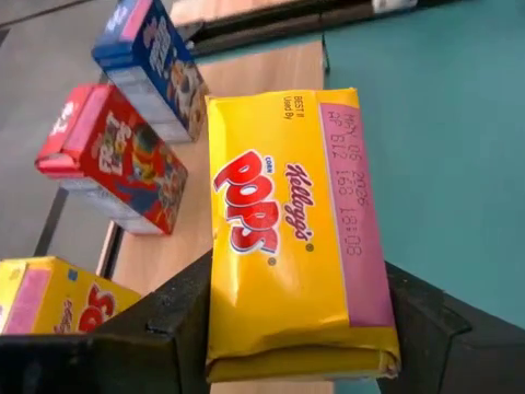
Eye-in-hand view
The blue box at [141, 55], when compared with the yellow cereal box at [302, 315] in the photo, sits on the left.
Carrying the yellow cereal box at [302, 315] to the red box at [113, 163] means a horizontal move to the left in the frame.
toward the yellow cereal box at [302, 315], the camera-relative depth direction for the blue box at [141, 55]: closer
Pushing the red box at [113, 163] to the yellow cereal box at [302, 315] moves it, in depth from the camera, closer
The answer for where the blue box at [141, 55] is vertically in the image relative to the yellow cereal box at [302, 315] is up.
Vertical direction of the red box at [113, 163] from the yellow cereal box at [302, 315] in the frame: up
